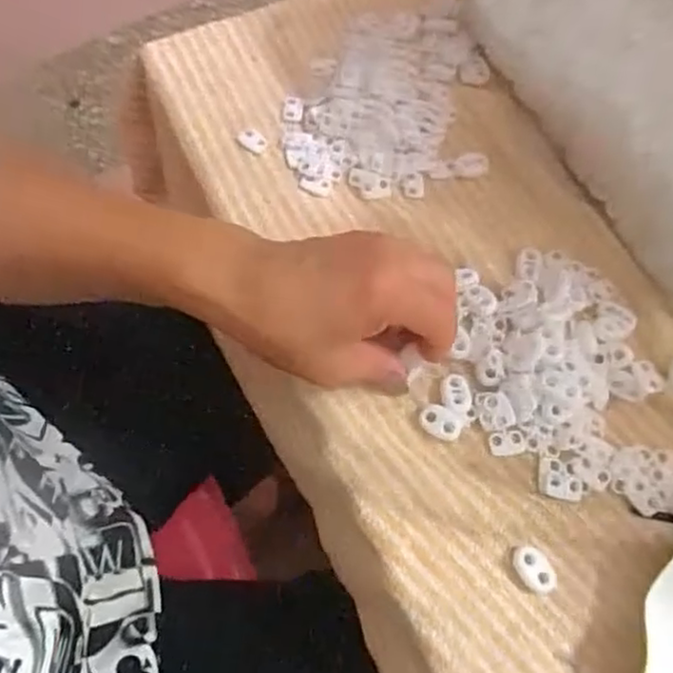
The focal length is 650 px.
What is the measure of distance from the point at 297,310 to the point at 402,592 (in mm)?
144

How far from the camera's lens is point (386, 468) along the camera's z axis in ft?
1.07

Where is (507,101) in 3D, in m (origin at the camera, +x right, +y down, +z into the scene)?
(0.110, -0.152, 0.422)

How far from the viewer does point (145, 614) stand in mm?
328

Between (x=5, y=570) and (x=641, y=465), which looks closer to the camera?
(x=5, y=570)

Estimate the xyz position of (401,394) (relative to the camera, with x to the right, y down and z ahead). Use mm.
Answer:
(34, 31, 343)

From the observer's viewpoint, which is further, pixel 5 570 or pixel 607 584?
pixel 607 584

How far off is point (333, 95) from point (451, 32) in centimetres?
10.2

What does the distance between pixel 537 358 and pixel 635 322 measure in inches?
2.86

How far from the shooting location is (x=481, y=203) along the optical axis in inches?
15.53

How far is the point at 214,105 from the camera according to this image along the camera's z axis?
413 millimetres

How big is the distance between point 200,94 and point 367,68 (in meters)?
0.11

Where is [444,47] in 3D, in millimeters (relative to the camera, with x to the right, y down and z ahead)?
(73, -195, 439)

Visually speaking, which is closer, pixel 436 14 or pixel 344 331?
pixel 344 331

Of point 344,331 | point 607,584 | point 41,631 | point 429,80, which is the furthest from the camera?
point 429,80

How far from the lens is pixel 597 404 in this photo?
1.126ft

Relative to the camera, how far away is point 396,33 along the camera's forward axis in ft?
1.47

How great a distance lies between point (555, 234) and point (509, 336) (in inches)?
3.06

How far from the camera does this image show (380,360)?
32.2 cm

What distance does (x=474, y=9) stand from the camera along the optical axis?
1.405ft

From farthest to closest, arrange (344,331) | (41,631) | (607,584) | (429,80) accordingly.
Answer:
1. (429,80)
2. (607,584)
3. (344,331)
4. (41,631)

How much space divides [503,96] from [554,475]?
0.805 ft

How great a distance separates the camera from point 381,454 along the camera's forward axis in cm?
33.0
